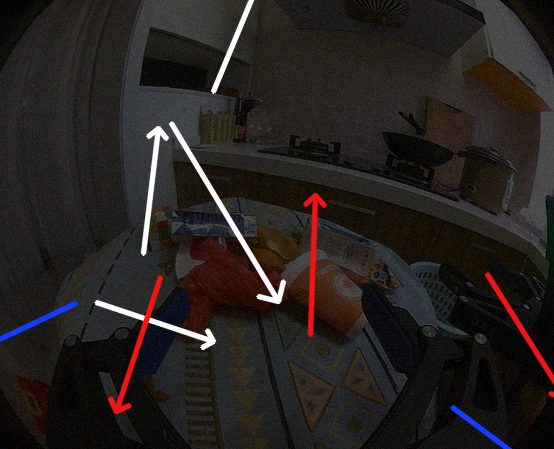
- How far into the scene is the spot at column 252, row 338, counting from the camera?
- It's about 0.218 metres away.
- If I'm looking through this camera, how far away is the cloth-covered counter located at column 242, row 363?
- Its depth is about 0.188 metres.
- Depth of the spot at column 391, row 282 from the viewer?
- Around 0.309 metres.
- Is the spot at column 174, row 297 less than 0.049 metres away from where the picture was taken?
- no
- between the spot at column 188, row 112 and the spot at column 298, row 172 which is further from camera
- The spot at column 188, row 112 lies farther out.
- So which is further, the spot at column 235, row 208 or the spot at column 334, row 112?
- The spot at column 334, row 112 is the farther one.
